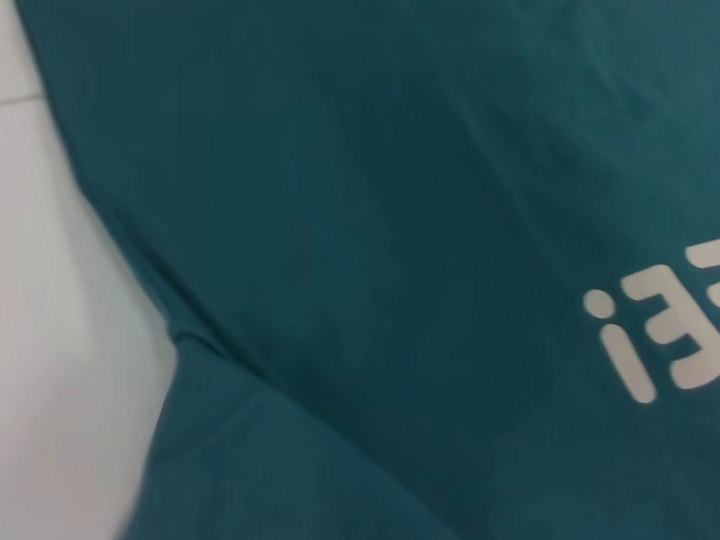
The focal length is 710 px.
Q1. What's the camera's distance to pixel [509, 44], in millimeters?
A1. Roughly 370 mm from the viewpoint.

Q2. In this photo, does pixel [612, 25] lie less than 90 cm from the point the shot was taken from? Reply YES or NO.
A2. YES

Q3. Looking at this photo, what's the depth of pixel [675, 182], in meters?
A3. Looks like 0.349 m.

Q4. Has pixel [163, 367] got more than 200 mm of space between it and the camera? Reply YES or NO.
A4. YES

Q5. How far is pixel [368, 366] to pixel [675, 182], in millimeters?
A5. About 186 mm, straight-line.

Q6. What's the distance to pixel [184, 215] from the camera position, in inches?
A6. The depth is 11.1 in.

